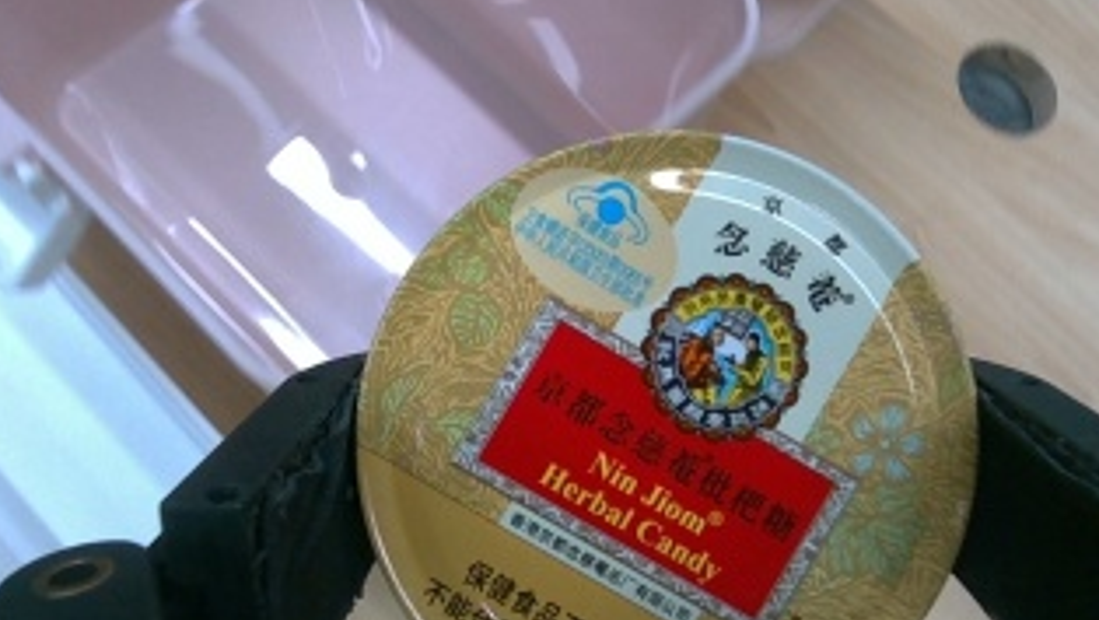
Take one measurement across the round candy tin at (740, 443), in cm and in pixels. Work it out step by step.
Physical span ≈ 6.6 cm
Opposite edges: (358, 443), (974, 443)
Span in the image = 974 − 358 = 616 px
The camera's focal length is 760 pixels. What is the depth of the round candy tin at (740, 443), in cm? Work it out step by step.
Depth = focal length × physical span / span in the image = 760 × 6.6 / 616 = 8.1 cm
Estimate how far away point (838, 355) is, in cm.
8.0
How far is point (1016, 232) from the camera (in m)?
0.333
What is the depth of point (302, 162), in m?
0.301
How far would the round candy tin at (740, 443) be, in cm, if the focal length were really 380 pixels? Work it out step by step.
Depth = focal length × physical span / span in the image = 380 × 6.6 / 616 = 4.1 cm
